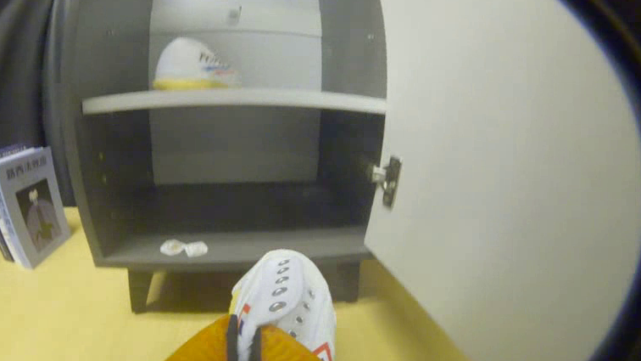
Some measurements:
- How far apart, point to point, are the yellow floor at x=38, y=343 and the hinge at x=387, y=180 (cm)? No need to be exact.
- 53 cm
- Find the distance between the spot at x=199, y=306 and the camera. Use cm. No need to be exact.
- 34 cm
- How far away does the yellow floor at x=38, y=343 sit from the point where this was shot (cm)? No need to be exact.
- 15 cm
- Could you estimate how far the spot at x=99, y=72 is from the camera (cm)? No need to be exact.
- 22 cm
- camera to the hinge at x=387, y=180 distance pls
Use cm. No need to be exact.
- 30 cm
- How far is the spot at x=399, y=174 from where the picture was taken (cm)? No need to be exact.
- 29 cm
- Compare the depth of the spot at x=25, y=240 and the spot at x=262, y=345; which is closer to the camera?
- The spot at x=262, y=345
